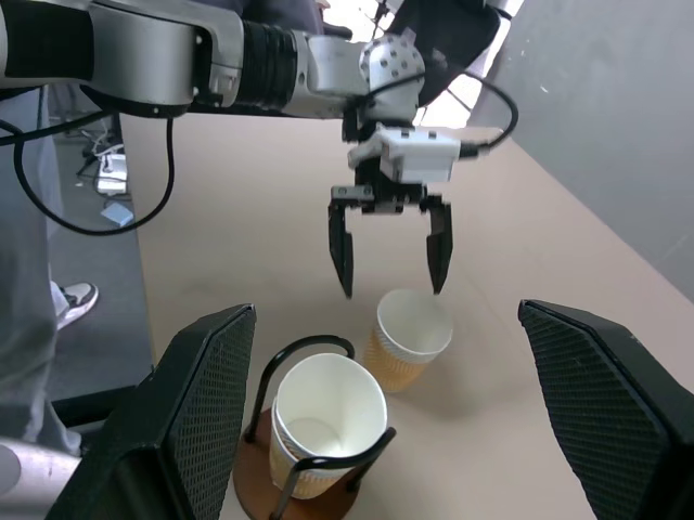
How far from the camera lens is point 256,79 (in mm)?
307

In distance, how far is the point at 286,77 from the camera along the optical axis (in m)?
0.314

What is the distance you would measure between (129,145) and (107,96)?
365mm

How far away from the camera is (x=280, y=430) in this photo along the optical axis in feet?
0.879

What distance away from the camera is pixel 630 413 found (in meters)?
0.065

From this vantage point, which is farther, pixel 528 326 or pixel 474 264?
pixel 474 264

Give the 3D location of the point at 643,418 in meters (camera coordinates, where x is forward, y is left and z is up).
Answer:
(0.062, -0.045, -0.023)

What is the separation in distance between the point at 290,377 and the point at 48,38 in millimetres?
250

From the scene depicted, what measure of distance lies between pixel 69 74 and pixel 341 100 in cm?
18.4

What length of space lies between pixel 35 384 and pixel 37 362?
5.1 cm

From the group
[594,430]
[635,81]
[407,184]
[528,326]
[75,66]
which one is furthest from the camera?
[635,81]

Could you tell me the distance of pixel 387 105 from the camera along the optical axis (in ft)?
1.081

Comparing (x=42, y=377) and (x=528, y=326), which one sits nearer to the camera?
(x=528, y=326)

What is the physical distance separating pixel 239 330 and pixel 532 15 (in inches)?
46.02

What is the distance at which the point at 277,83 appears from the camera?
1.033 feet

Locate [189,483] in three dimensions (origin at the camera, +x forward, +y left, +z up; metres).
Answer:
(0.064, 0.023, -0.034)

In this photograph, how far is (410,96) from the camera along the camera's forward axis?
333 millimetres

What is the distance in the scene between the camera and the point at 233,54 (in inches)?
11.33

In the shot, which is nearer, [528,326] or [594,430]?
[594,430]

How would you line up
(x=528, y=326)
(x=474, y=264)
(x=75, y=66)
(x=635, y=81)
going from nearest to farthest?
(x=528, y=326) → (x=75, y=66) → (x=474, y=264) → (x=635, y=81)

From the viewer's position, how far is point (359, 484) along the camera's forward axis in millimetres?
339

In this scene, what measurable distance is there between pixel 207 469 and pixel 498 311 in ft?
1.720

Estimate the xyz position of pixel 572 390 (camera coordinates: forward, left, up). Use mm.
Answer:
(82, -45, -25)
